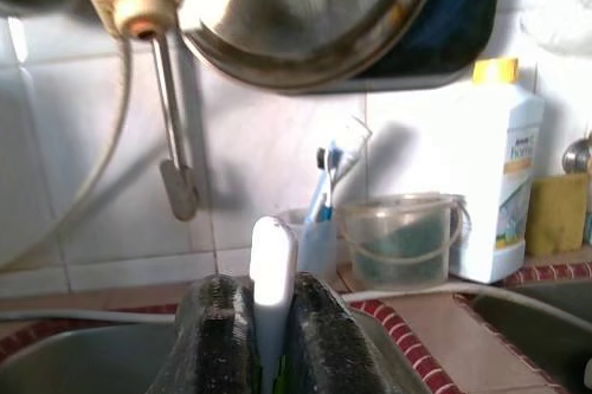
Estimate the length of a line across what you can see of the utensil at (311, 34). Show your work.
Physical span ≈ 21.2 cm
Edges: (185, 34), (401, 34)
Span in pixels = 401 − 185 = 216 px
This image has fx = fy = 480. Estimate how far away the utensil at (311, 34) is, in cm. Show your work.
Depth = focal length × physical span / span in pixels = 480 × 21.2 / 216 = 47.1 cm
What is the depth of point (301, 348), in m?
0.075
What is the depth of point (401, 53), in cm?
48.0
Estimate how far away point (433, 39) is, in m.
0.474
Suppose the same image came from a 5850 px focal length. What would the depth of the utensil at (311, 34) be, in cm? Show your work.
Depth = focal length × physical span / span in pixels = 5850 × 21.2 / 216 = 574.2 cm
